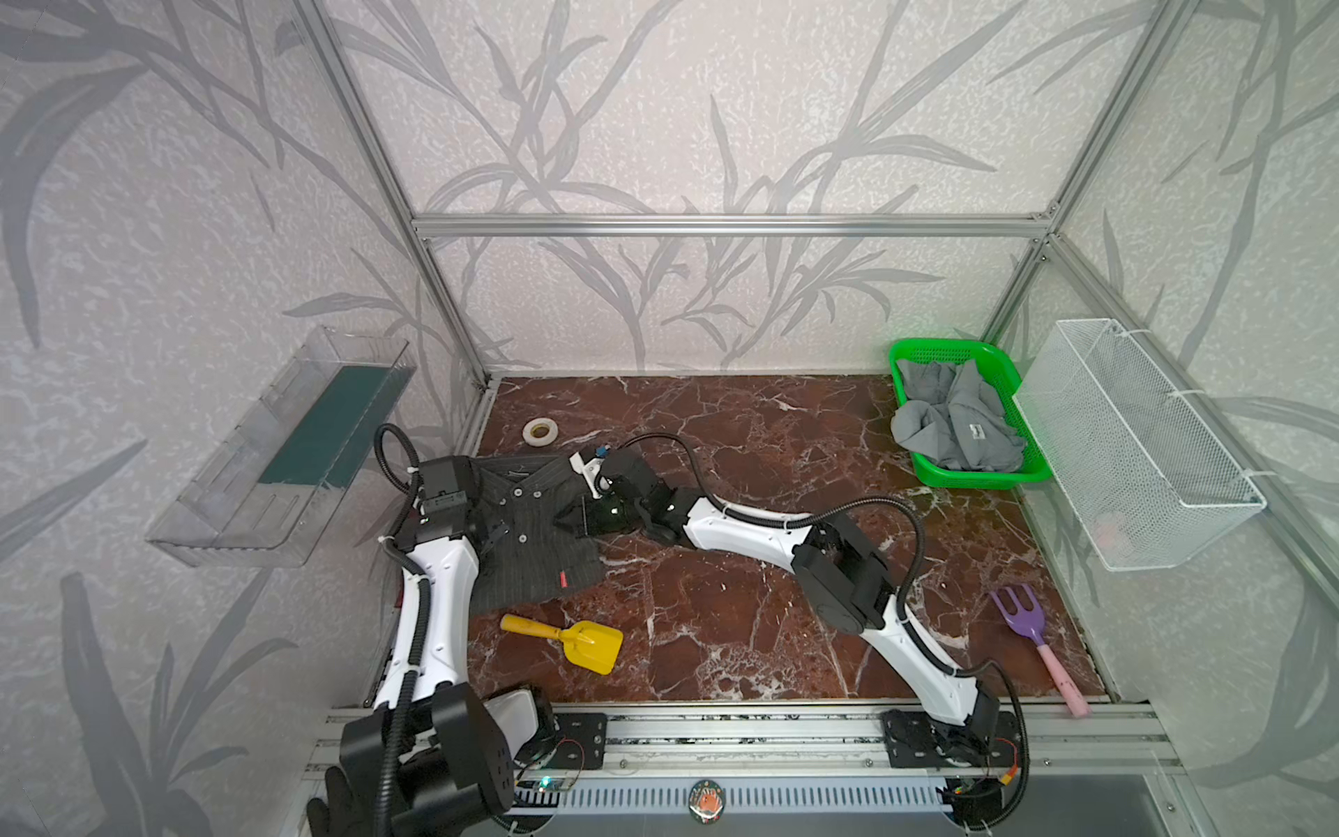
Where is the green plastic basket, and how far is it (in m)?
(963, 423), 1.048 m
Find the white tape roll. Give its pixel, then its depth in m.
(542, 431), 1.132 m
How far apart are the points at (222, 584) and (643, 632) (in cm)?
56.1
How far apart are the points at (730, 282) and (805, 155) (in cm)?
29.1
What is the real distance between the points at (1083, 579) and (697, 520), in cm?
75.2
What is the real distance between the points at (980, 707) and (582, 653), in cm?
57.2
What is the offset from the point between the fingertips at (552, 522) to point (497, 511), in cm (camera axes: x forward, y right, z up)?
-1.2, -8.8, 2.0
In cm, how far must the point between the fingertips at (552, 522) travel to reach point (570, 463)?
10.5
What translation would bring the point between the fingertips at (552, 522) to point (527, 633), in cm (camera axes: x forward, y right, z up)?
-1.8, -3.6, -18.1
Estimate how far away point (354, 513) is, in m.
0.85
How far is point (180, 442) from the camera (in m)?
0.57
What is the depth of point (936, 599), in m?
0.90
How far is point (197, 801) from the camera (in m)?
0.59
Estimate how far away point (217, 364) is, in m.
0.61
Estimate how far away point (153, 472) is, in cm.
54.2
